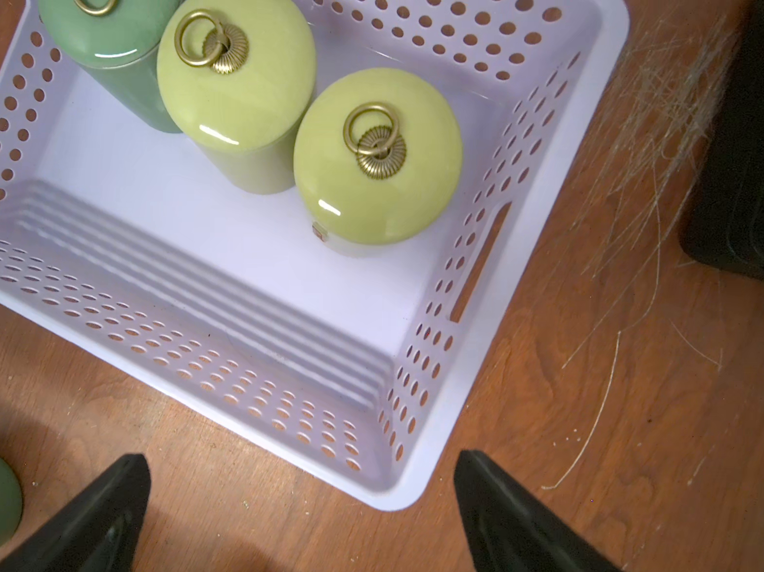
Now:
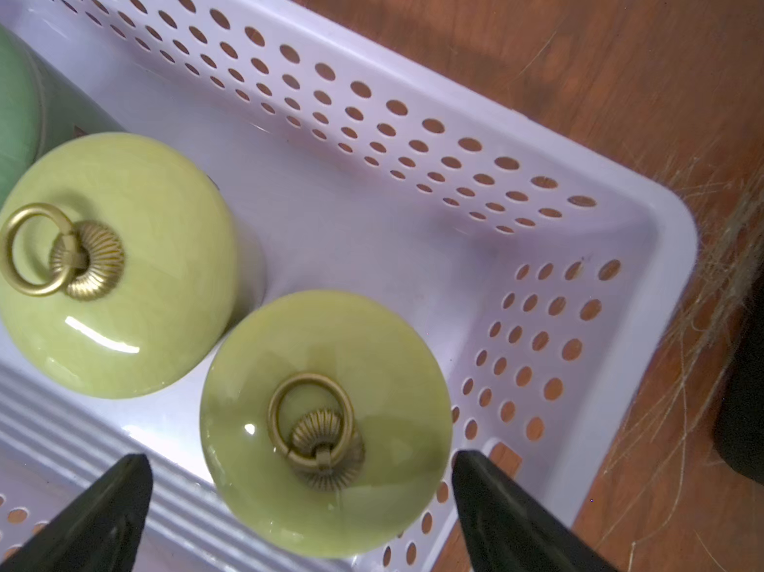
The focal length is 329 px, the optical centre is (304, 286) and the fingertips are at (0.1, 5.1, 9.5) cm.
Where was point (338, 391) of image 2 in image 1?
[389, 110]
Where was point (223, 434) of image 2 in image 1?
[309, 153]
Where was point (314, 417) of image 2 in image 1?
[374, 131]
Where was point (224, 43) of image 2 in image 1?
out of view
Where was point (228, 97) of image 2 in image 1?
out of view
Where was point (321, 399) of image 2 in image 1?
[378, 119]
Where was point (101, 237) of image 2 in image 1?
[236, 31]
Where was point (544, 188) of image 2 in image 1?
[525, 11]
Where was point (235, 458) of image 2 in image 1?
[316, 169]
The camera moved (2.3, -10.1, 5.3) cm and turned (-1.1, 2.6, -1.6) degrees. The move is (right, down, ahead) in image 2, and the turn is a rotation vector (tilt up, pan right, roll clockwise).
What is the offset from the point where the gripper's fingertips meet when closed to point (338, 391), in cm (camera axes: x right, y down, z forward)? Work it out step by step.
Match in image 1: (389, 110)
Lens distortion: small, but non-square pixels can throw off triangulation
Estimated depth ≈ 9.3 cm
Right of the camera ≈ 1.0 cm
Down from the camera ≈ 2.8 cm
Offset = (right, down, depth) − fingertips = (1.0, 2.8, 9.3) − (0.1, 5.1, 9.5) = (0.9, -2.3, -0.2) cm
Between the fingers? no
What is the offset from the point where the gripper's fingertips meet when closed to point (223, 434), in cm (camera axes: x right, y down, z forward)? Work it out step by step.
Match in image 1: (309, 153)
Lens distortion: small
Without the rotation = (309, 153) rotated by (1.1, -2.6, 1.6) degrees = (298, 146)
Disparity in y = 146 − 434 = -288 px
Pixels from centre = 146 − 286 = -140 px
Depth = (focal length × move down − pixels from centre × move ahead) / disparity = (329 × (-10.1) − (-140) × 5.3) / (-288) = (-3322.9 − (-742)) / (-288) = -2580.9 / (-288) = 9.0 cm
Right of the camera ≈ -2.2 cm
Down from the camera ≈ 3.8 cm
Offset = (right, down, depth) − fingertips = (-2.2, 3.8, 9.0) − (0.1, 5.1, 9.5) = (-2.3, -1.3, -0.5) cm
Between the fingers? maybe
